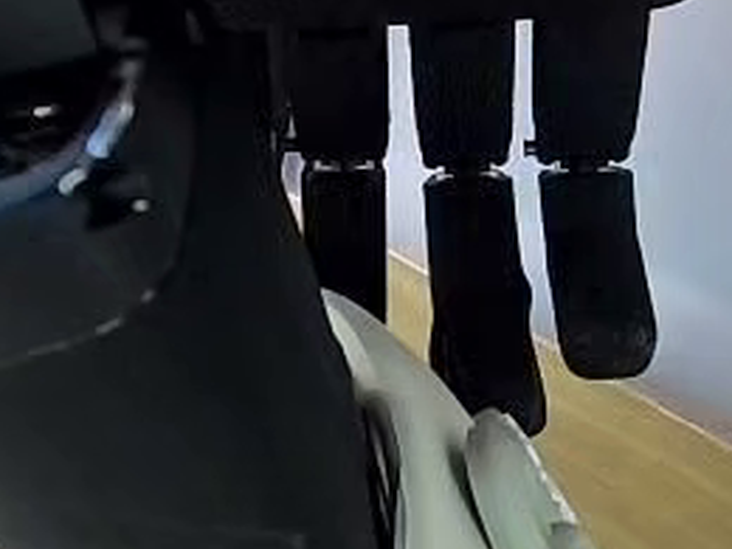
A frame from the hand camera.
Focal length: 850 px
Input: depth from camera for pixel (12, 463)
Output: 0.063 m
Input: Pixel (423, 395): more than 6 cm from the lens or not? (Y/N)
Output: Y
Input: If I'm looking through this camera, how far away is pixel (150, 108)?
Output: 0.058 m
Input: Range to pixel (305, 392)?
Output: 0.070 m
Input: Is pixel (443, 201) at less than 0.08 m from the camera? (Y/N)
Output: N
